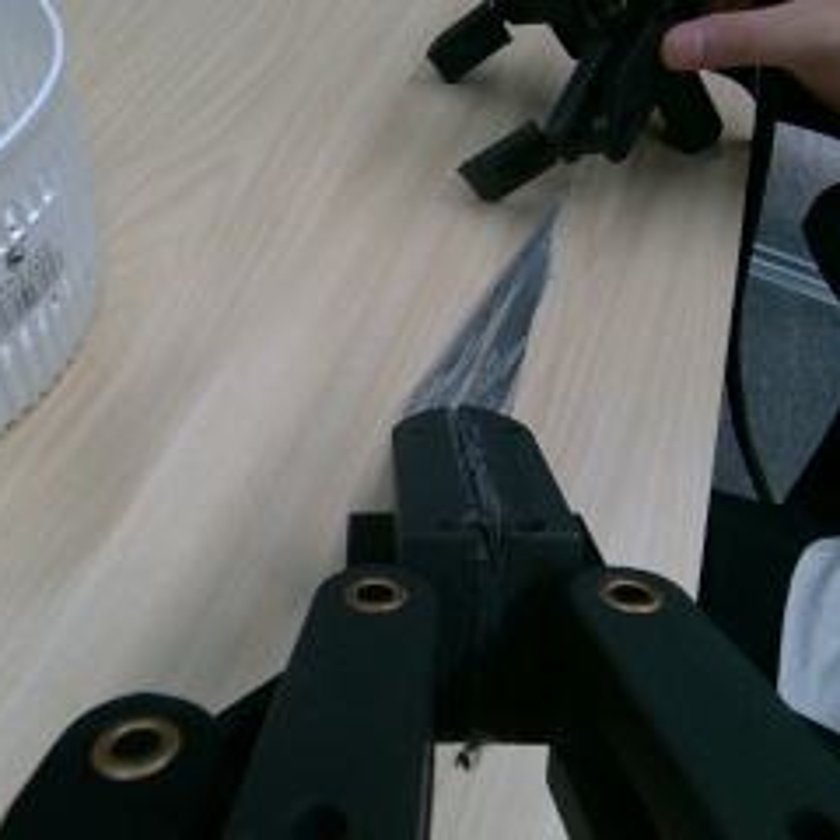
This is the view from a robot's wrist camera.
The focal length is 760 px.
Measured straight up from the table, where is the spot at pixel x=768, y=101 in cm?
It's 2.4 cm up.
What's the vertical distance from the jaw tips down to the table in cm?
The tips are 13.6 cm up.
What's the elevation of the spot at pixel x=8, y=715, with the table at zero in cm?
Its height is 0.0 cm.
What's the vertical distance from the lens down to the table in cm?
The camera is at 23.2 cm.
